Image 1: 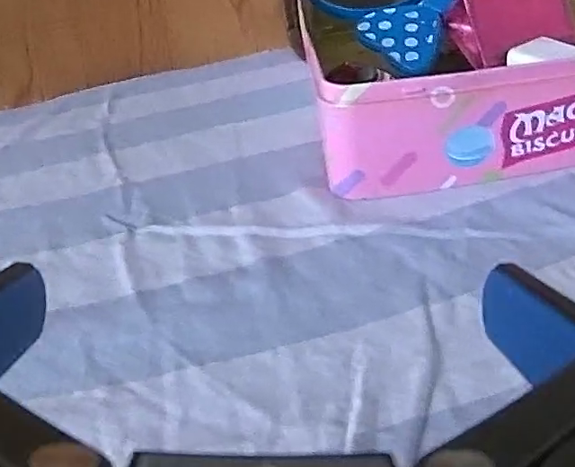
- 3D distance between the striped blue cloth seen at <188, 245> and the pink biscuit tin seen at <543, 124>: 0.201 meters
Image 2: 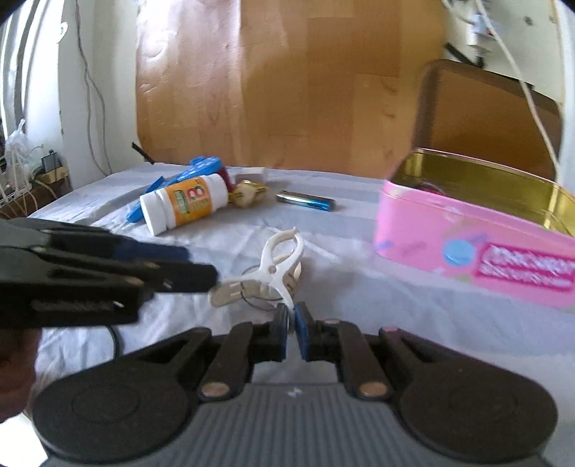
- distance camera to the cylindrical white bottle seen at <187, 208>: 0.281 meters
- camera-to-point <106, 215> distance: 0.344 meters
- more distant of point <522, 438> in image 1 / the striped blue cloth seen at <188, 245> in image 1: The striped blue cloth seen at <188, 245> in image 1
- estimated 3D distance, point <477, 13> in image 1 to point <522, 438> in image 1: 0.435 meters
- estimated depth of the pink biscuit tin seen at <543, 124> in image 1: 0.343 meters
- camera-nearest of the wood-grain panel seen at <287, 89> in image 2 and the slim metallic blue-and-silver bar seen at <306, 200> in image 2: The slim metallic blue-and-silver bar
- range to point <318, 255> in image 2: 0.235 meters
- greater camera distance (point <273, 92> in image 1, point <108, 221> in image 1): Point <273, 92> in image 1
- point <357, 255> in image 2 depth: 0.235 meters
